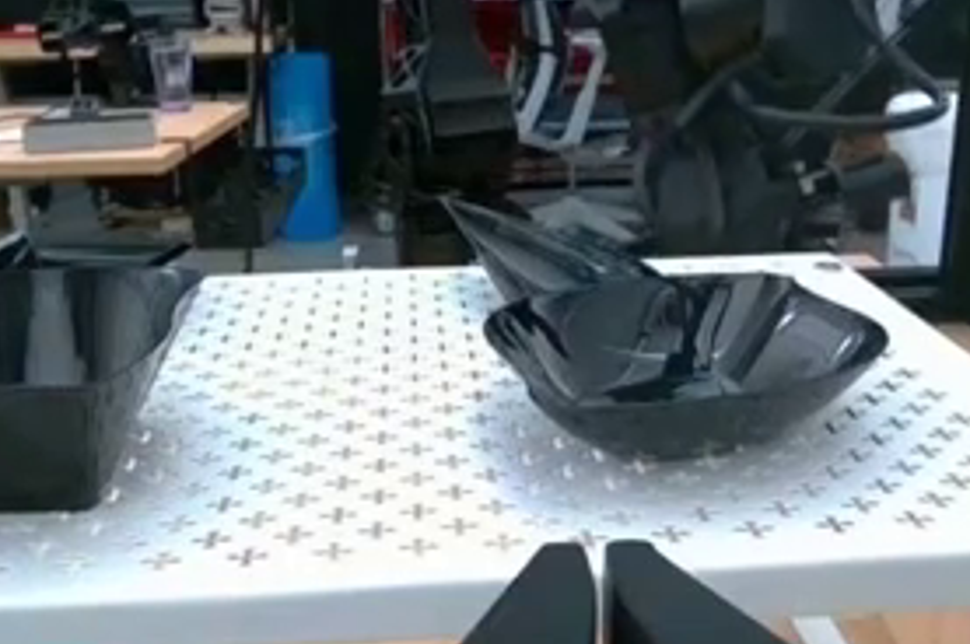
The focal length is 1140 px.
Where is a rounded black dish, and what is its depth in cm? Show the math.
Position in the image: (674, 365)
Edges: (514, 373), (875, 359)
Apparent size = √((875 - 514)² + (373 - 359)²) = 361 px
Physical size ≈ 7.7 cm
Distance from the camera = focal length × physical size / apparent size = 1140 × 7.7 / 361 = 24.3 cm
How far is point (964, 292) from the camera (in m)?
0.773
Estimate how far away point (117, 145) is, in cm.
199.5
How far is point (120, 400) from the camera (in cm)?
21.2
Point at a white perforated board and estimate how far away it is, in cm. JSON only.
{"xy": [344, 484], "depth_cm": 24.0}
